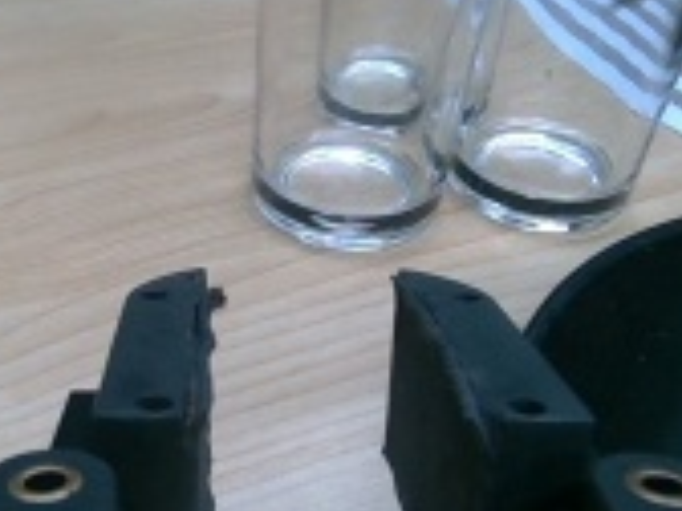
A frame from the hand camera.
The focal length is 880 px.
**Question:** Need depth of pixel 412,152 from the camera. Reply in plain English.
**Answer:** 24.3 cm from the camera.

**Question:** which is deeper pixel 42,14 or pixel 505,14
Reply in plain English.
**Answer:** That's pixel 42,14.

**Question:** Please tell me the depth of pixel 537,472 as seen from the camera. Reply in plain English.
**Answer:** 7.4 cm.

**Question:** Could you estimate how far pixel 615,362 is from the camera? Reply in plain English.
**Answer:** The depth is 19.1 cm.

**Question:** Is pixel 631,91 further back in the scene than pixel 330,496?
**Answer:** yes

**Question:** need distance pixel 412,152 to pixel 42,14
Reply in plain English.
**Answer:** Estimated: 20.7 cm.

